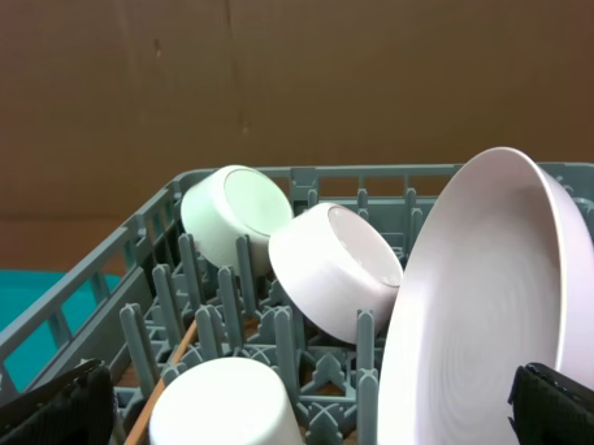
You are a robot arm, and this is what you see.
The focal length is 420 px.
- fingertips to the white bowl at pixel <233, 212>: 302 millimeters
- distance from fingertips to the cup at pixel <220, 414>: 82 millimeters
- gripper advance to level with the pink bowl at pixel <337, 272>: 179 millimeters
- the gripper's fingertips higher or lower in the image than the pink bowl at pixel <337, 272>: lower
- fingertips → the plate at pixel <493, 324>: 146 millimeters
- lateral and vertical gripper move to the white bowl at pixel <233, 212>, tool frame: 74 millimeters to the left and 74 millimeters down
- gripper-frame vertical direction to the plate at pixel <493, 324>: down
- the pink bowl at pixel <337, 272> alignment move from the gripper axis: 15 millimeters to the right and 75 millimeters down
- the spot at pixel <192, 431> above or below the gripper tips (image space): below
